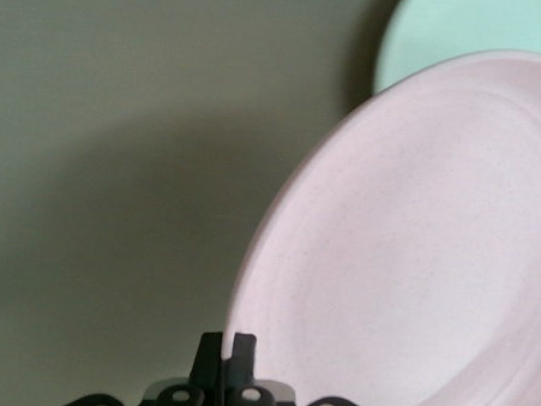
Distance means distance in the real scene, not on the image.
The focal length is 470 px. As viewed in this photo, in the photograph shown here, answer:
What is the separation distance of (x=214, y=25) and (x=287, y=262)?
0.199 meters

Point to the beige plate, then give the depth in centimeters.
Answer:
[492,1], 34.9 centimeters

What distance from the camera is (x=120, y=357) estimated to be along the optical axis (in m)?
0.363

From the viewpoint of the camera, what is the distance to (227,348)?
13.9 cm

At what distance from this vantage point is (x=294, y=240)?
15.6cm

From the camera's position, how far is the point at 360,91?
35.1 cm

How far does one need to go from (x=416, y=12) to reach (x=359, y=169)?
0.227 metres

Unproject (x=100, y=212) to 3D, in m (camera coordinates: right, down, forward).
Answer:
(-0.118, 0.006, 0.316)

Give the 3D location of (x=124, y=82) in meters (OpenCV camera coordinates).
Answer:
(-0.093, -0.077, 0.292)

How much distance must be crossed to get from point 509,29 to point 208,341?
0.345 m

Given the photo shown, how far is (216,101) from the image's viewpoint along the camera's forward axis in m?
0.317

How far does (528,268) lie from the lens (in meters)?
0.200

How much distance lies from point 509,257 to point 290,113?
0.187 meters

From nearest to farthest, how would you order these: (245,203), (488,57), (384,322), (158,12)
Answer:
(488,57) < (384,322) < (158,12) < (245,203)

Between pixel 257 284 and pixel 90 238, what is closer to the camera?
pixel 257 284

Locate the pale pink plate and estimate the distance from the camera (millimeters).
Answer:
(445, 258), 185 millimeters

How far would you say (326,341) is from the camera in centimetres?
18.1

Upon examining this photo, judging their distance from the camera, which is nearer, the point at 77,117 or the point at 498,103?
the point at 498,103

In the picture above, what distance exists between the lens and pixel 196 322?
37.5 centimetres
